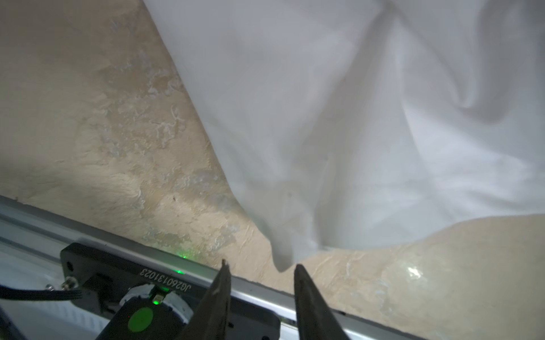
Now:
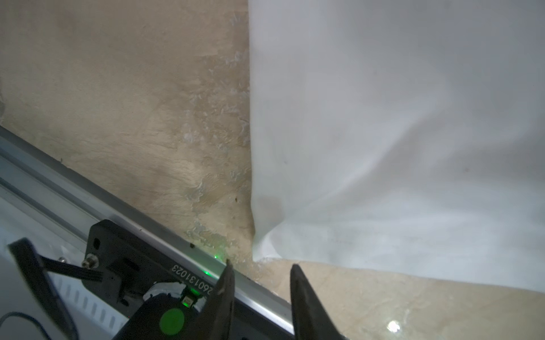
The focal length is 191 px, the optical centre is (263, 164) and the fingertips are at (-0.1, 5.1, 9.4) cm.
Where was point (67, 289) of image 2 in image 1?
[64, 310]
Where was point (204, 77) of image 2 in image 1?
[108, 89]
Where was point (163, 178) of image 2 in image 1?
[107, 194]
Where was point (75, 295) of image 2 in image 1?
[73, 314]
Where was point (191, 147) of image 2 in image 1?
[120, 160]
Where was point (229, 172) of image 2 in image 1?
[160, 175]
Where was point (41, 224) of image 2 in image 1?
[23, 259]
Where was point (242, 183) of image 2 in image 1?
[174, 183]
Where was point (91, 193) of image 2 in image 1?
[55, 222]
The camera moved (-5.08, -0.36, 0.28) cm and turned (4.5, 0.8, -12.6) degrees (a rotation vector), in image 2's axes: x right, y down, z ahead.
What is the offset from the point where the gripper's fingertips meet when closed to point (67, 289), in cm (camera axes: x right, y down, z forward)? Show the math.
In image 1: (64, 310)
Lens distortion: small
Without the rotation = (64, 310) rotated by (-4.5, -0.8, 12.6) degrees = (16, 286)
Disparity in x = 16 − 67 = -51 px
Pixels from centre = 16 − 263 = -247 px
Depth = (focal length × move right − pixels from centre × move ahead) / disparity = (191 × (-5.08) − (-247) × 0.28) / (-51) = (-970.28 − (-69.16)) / (-51) = -901.12 / (-51) = 17.7 cm
Right of the camera ≈ -18.2 cm
Down from the camera ≈ 10.9 cm
From the fingertips = (right, down, depth) − fingertips = (-18.2, 10.9, 17.7) − (-0.1, 5.1, 9.4) = (-18.1, 5.8, 8.3) cm
Would closing now pinch that exact spot? no
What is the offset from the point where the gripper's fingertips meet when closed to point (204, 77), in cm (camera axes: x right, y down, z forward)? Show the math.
In image 1: (108, 89)
Lens distortion: small
Without the rotation = (108, 89) rotated by (-4.5, -0.8, 12.6) degrees = (127, 74)
Disparity in x = 127 − 204 = -77 px
Pixels from centre = 127 − 263 = -136 px
Depth = (focal length × move right − pixels from centre × move ahead) / disparity = (191 × (-5.08) − (-136) × 0.28) / (-77) = (-970.28 − (-38.08)) / (-77) = -932.2 / (-77) = 12.1 cm
Right of the camera ≈ -3.7 cm
Down from the camera ≈ -5.2 cm
From the fingertips = (right, down, depth) − fingertips = (-3.7, -5.2, 12.1) − (-0.1, 5.1, 9.4) = (-3.6, -10.3, 2.7) cm
Would closing now pinch that exact spot? no
